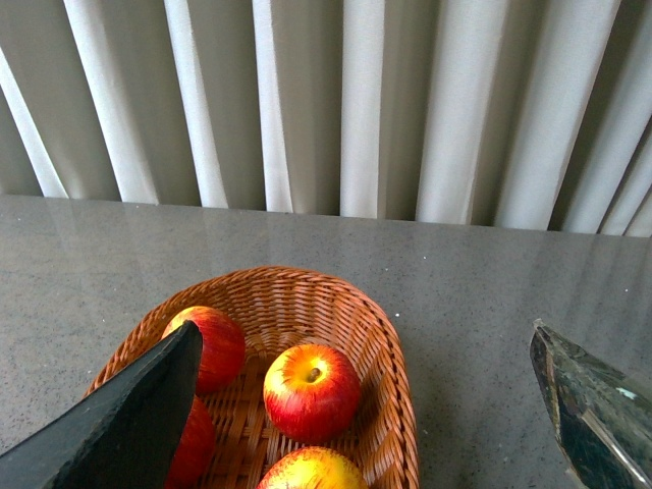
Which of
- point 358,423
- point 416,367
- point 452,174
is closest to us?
point 358,423

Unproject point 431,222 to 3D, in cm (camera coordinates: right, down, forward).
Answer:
(17.8, -4.7, 68.6)

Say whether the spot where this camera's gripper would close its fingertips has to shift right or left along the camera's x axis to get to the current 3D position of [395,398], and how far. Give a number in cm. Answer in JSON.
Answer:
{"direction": "right", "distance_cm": 4.1}

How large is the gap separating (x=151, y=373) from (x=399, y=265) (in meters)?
0.51

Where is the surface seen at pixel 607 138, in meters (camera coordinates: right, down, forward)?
(0.400, -0.160, 0.571)

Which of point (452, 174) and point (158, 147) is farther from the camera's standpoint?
point (158, 147)

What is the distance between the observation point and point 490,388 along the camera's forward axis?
0.39 meters

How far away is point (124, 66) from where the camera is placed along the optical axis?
612mm

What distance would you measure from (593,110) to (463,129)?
184mm

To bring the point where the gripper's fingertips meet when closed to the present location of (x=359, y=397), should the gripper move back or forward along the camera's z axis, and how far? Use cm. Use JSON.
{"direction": "forward", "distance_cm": 20.4}

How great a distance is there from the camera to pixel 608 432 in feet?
0.24

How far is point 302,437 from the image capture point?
289 mm

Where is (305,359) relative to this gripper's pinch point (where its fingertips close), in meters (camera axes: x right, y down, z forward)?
(-0.025, 0.061, 0.206)

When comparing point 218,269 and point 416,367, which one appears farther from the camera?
point 218,269

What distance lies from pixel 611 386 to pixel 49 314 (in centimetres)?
57.1

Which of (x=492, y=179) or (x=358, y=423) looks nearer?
(x=358, y=423)

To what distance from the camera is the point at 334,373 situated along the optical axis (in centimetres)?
29.5

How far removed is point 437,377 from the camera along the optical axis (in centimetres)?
40.0

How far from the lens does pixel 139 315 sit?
484 mm

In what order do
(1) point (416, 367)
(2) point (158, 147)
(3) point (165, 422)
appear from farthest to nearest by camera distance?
(2) point (158, 147) → (1) point (416, 367) → (3) point (165, 422)

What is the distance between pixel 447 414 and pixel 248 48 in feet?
1.83

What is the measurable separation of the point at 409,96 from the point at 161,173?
44.9cm

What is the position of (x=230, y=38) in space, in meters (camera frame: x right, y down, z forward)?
(-0.139, -0.311, 0.591)

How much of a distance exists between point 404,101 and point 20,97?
0.60 m

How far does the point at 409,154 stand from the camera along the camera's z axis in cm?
65.7

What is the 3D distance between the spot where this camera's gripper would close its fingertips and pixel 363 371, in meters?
0.28

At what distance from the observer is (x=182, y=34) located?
557mm
